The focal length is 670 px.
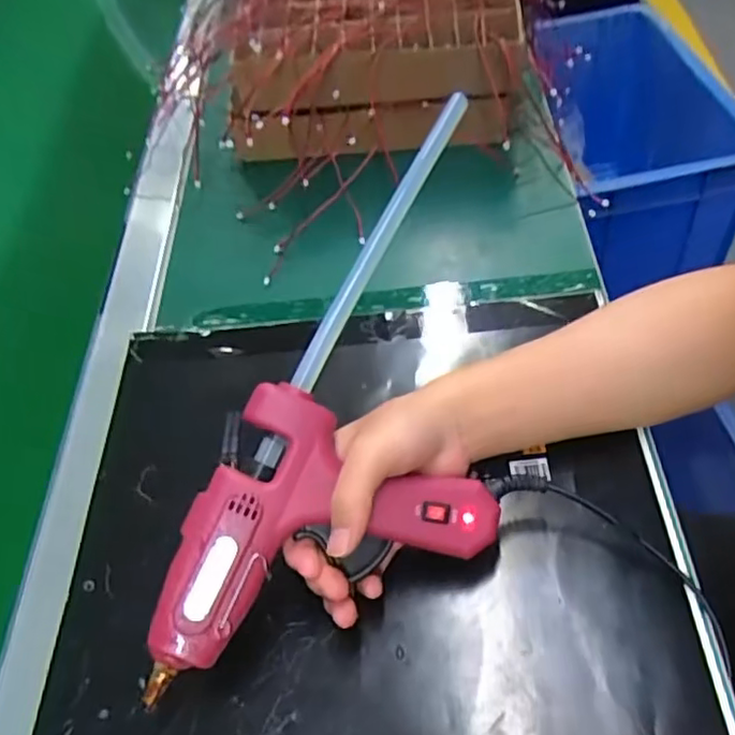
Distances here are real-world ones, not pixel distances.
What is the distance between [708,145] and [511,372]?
3.471 ft

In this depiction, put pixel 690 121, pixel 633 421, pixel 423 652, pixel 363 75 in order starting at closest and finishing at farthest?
pixel 423 652 < pixel 633 421 < pixel 363 75 < pixel 690 121

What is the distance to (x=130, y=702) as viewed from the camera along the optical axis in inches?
14.01

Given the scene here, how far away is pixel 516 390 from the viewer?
385 millimetres

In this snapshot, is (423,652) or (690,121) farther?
(690,121)

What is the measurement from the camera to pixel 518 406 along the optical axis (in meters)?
0.386

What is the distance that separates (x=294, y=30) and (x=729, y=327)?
1.417 ft

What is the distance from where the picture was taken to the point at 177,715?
350 mm

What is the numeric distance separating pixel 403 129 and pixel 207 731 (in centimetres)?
50.0

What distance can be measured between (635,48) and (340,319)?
3.160ft

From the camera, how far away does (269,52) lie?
0.583 meters

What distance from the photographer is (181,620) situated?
320mm

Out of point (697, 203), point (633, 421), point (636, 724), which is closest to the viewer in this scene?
point (636, 724)

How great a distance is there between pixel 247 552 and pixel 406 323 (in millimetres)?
230

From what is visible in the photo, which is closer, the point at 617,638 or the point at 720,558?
the point at 617,638

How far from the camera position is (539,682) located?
1.092ft

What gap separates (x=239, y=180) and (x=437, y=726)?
0.502m

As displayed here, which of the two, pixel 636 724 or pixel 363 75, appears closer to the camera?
pixel 636 724

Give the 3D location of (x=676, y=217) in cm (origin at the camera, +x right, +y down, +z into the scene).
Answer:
(40.5, -19.6, 86.1)

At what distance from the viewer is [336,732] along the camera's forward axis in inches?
13.04

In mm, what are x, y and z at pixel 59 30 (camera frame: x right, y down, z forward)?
(-568, -623, 1328)

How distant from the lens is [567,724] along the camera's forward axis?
31.8 cm

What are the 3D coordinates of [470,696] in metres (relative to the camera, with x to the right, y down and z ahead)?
(0.054, 0.171, 0.334)
